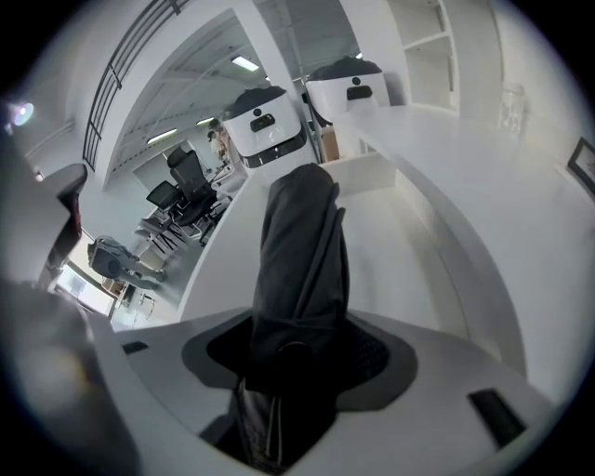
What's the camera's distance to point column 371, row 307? Along the camera's viewing axis, point column 371, row 307 is 6.2 inches out.
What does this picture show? A fisheye view of a bright office or lab, with a folded black fabric item like an umbrella in front of the gripper, a white counter, two white devices with dark tops, and office chairs and people in the background.
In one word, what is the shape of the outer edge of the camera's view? Round
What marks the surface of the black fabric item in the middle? It has long folds and creases running along it.
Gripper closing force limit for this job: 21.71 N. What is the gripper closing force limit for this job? The gripper closing force limit is 21.71 N.
